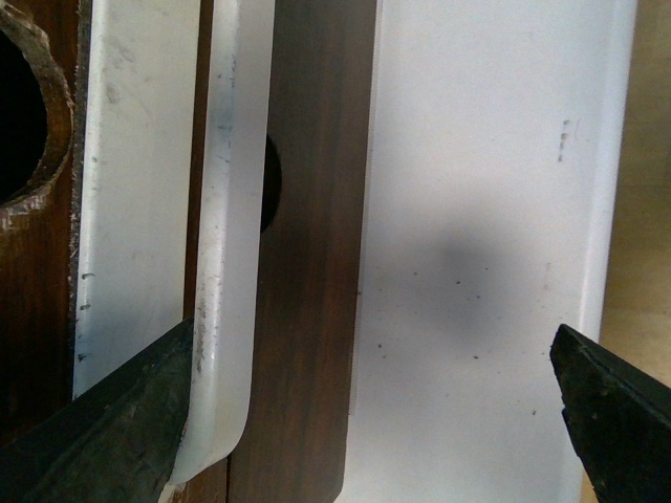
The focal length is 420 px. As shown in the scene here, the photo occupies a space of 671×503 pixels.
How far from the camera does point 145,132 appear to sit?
3.76 inches

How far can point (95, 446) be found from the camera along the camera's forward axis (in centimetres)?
6.3

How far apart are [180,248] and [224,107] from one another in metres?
0.039

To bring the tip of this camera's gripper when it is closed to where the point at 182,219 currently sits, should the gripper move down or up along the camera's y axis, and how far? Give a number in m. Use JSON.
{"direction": "up", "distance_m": 0.028}

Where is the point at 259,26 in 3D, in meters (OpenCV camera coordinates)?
(-0.017, -0.051, 0.091)

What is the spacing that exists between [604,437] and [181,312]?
0.098 m

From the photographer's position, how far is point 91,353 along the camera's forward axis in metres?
0.091

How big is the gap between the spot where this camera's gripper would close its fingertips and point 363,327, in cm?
14.8

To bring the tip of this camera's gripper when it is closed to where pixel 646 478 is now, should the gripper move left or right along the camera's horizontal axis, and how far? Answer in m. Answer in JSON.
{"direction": "right", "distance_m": 0.044}

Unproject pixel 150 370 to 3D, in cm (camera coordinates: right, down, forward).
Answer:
(-3.5, 2.1, 7.9)

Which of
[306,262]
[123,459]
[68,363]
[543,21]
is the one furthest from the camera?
[543,21]

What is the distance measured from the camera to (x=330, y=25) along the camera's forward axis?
7.52 inches

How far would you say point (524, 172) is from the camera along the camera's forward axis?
211 millimetres

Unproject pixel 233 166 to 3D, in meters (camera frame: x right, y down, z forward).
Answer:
(-0.021, -0.019, 0.087)

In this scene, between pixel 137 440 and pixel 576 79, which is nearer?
pixel 137 440

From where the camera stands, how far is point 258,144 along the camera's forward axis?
9.4 centimetres

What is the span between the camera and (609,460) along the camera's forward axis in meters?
0.081

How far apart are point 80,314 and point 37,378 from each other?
0.053ft

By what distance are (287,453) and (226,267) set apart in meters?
0.128

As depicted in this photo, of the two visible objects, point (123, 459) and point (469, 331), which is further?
point (469, 331)

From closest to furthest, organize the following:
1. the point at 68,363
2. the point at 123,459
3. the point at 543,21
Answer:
the point at 123,459
the point at 68,363
the point at 543,21

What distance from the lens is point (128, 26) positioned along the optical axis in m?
0.090

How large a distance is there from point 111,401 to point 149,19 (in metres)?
0.082

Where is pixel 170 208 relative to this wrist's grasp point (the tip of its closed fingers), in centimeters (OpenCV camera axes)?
(-5.1, -3.1, 0.1)

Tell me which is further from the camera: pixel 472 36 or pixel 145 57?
pixel 472 36

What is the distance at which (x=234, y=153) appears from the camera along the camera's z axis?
0.088 m

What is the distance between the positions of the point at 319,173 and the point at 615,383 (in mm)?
143
